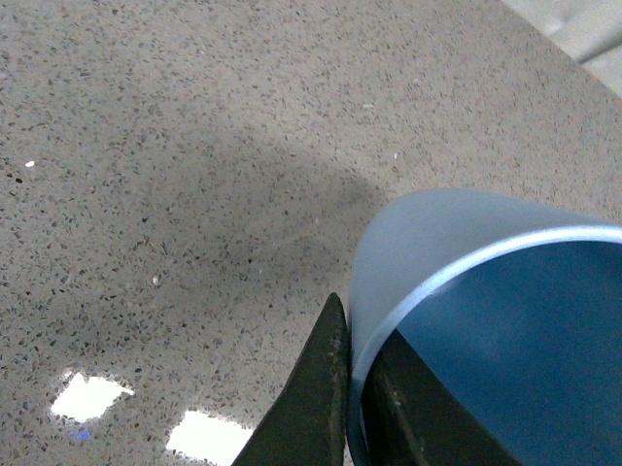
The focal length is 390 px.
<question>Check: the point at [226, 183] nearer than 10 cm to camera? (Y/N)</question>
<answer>N</answer>
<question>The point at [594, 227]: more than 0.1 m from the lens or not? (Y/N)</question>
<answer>N</answer>
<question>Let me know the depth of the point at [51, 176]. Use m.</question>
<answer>~0.178 m</answer>
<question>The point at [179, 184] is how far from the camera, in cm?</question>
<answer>~19.9 cm</answer>
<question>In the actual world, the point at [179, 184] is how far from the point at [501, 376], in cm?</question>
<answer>~16.7 cm</answer>
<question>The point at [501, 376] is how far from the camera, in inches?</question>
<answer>~5.3 in</answer>
